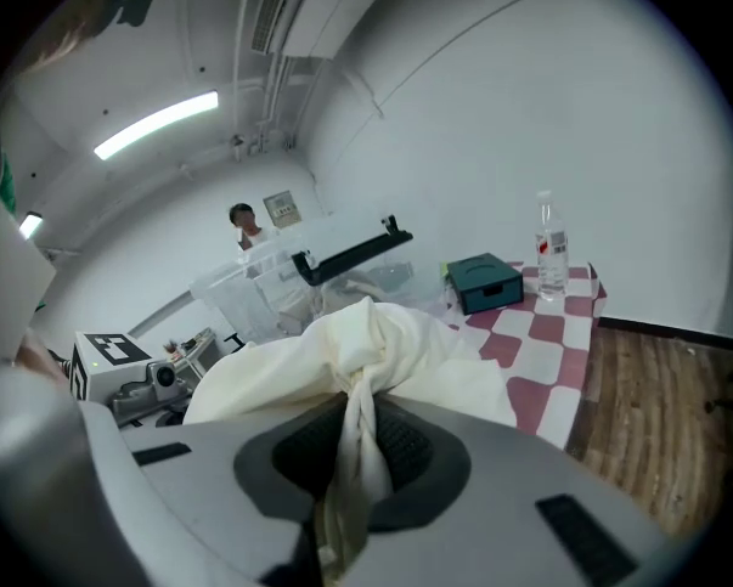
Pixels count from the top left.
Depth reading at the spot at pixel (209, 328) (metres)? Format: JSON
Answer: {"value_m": 2.19}
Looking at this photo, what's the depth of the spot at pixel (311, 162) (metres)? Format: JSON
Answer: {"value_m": 2.50}
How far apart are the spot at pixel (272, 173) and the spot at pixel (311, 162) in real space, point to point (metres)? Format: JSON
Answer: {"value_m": 0.63}
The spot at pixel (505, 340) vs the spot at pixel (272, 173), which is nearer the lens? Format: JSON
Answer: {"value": "spot at pixel (505, 340)"}
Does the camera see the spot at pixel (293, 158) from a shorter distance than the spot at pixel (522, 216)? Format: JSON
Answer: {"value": false}
